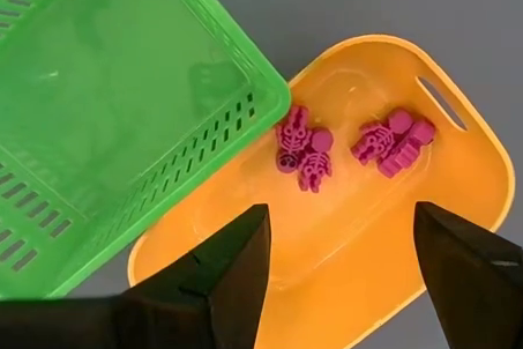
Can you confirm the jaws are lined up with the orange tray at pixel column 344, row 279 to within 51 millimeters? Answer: no
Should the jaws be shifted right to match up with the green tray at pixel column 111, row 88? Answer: no
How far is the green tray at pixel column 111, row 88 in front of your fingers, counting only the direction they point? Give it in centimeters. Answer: 9.1 centimeters
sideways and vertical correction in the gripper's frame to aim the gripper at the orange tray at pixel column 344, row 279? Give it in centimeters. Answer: 1.1 centimeters right, then 7.5 centimeters down
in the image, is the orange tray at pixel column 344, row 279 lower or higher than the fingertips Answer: lower
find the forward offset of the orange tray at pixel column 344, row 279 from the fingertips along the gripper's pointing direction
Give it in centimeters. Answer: 7.2 centimeters
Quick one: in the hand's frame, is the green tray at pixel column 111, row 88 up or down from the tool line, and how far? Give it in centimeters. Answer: 2.4 centimeters up
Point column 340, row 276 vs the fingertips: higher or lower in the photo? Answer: lower
